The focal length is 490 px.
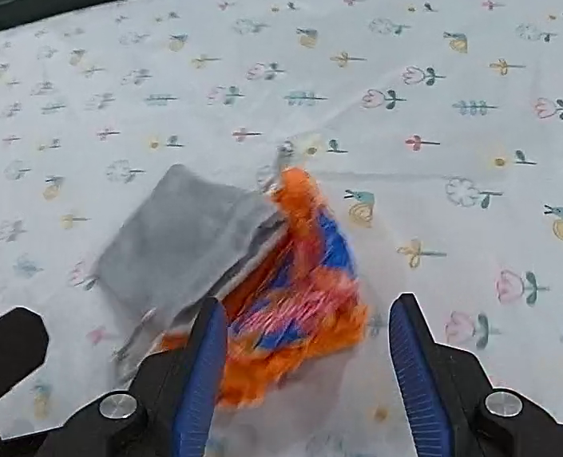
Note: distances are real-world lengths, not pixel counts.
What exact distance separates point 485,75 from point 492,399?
9.02 inches

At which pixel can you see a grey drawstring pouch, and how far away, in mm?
(188, 249), 209 mm

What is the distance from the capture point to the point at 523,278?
0.198 meters

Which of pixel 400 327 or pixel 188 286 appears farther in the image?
pixel 188 286

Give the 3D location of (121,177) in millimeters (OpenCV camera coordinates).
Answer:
(-95, -29, 282)

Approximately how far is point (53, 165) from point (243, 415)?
209mm

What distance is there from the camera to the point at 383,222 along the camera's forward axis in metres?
0.228

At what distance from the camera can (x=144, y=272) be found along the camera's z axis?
0.223 metres

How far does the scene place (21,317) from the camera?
0.416 ft

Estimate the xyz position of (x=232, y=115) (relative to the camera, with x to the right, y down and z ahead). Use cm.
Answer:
(-2.9, -6.6, 28.6)

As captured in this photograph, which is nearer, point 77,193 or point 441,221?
point 441,221

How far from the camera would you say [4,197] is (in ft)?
0.989

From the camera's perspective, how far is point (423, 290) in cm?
20.8

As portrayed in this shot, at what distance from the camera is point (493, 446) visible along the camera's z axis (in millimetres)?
73

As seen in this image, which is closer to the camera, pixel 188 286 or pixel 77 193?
pixel 188 286

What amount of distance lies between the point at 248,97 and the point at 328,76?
0.049m

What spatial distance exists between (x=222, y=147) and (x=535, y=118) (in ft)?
0.570

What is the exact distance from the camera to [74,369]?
0.745 ft
